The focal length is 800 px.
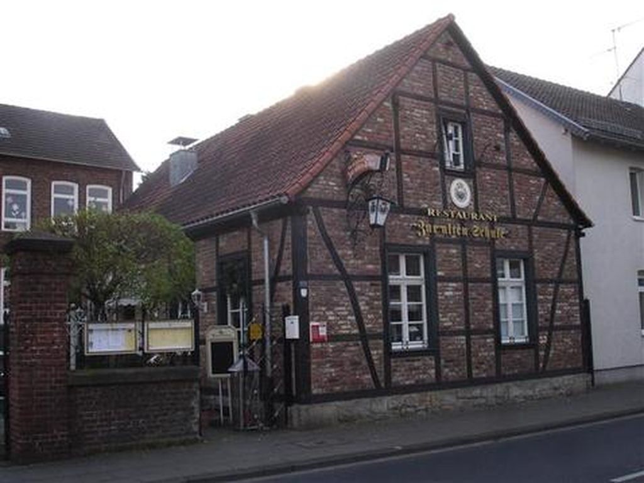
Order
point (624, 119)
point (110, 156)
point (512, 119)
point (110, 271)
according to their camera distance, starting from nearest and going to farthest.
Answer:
point (110, 271), point (512, 119), point (624, 119), point (110, 156)

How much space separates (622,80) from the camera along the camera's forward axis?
29.8 meters

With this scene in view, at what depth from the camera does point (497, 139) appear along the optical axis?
17.6m

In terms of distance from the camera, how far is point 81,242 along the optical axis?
486 inches

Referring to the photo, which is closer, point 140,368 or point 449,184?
point 140,368

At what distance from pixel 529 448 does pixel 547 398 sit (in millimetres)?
6485

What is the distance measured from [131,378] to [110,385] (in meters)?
0.32

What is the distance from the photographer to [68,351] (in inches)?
439

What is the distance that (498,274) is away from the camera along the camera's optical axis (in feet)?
56.3

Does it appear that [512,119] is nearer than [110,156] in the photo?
Yes

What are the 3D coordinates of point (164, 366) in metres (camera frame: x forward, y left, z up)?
(12.08, 2.39, -1.89)

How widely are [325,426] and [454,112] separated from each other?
23.7ft

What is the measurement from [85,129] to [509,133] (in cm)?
2086

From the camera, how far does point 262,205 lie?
14203 mm

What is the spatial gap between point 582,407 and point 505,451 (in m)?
5.22

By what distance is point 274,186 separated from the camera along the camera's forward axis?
14.6 metres

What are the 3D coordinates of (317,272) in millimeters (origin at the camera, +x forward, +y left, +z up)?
(13883, 82, -548)

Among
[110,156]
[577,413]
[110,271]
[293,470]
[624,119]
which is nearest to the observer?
[293,470]

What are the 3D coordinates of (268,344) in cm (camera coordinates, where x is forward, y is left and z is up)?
(1412, 94, -182)

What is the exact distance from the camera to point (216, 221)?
1584 cm

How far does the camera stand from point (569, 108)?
2211cm

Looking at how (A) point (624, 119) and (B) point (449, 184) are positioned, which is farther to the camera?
(A) point (624, 119)

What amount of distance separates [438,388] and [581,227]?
6.42m
